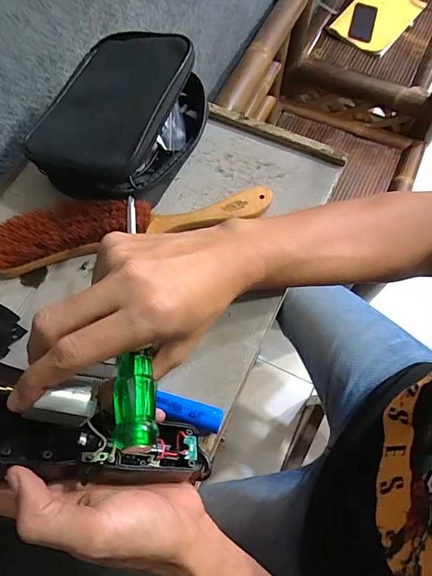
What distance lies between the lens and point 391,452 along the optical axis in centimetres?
43.0

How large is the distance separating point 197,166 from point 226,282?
0.187 metres

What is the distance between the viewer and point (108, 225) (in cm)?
33.5

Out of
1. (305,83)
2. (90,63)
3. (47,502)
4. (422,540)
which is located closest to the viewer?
(47,502)

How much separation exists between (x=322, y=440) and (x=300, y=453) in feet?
0.511

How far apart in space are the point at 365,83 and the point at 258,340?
1077mm

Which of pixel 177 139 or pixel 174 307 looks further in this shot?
pixel 177 139

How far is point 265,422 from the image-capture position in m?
1.148

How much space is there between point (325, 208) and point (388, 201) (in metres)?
0.072

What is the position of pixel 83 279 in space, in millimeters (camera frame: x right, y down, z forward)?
(-124, -8, 358)

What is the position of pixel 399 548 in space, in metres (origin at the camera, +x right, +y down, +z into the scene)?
(0.159, 0.227, 0.337)

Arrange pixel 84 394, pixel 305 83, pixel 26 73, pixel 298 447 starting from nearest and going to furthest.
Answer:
pixel 84 394, pixel 26 73, pixel 298 447, pixel 305 83

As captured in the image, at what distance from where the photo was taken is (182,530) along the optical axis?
0.232 meters

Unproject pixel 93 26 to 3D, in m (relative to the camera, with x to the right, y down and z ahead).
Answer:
(-0.148, -0.315, 0.470)

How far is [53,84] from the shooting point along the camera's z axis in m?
0.447

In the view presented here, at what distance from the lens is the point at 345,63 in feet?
3.878

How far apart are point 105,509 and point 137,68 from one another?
0.355m

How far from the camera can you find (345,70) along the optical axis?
1.164 meters

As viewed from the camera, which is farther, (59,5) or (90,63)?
(59,5)

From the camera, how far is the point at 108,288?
8.49 inches

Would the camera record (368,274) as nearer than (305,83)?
Yes

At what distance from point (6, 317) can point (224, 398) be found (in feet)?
0.656

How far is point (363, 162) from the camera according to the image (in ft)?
3.744
